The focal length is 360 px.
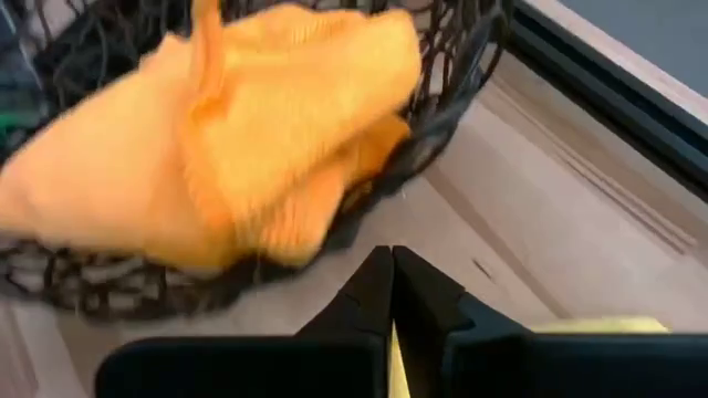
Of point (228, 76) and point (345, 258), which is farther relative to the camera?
point (345, 258)

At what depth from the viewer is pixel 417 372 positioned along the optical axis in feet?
0.247

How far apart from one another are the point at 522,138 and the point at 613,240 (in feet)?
0.240

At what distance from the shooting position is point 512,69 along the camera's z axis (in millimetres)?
225

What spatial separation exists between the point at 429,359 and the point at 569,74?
21.2 cm

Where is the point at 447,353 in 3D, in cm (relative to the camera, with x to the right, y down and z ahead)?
(1.5, 2.5, 5.8)

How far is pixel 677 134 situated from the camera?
0.610 feet

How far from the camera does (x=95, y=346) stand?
10.12 inches

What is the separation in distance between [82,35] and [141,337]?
0.269 meters

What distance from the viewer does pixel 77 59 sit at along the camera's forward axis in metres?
0.313

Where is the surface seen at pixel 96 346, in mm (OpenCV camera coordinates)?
(-187, 106, 257)

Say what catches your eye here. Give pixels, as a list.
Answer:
- thin yellow strip (396, 355)

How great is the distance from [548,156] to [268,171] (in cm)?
16.4

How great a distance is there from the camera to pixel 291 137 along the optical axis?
0.128m

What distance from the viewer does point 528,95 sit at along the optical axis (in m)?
0.218

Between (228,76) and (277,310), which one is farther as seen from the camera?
(277,310)

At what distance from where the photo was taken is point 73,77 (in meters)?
0.308

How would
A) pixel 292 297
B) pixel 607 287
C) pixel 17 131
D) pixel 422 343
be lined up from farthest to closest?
pixel 17 131 > pixel 292 297 > pixel 607 287 > pixel 422 343
